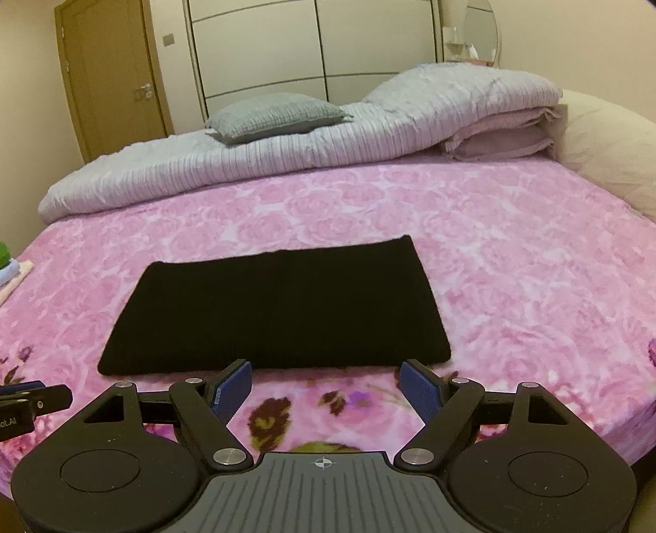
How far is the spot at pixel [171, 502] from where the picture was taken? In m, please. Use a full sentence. Relative to the camera, the spot at pixel [171, 502] sits at a depth of 0.039 m.
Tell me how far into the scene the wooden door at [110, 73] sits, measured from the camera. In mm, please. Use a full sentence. The depth of the wooden door at [110, 73] is 1569 mm.
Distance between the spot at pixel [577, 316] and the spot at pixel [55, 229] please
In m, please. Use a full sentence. distance from the spot at pixel [577, 316] to the spot at pixel [55, 229] is roughly 1.472 m
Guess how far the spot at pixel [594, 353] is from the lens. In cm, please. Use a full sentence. Seen from the camera, the spot at pixel [594, 353] lies at a depth of 27.4 cm.
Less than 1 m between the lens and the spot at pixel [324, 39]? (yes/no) no
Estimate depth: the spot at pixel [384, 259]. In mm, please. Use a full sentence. The camera is separated from the spot at pixel [384, 259] by 435 mm.
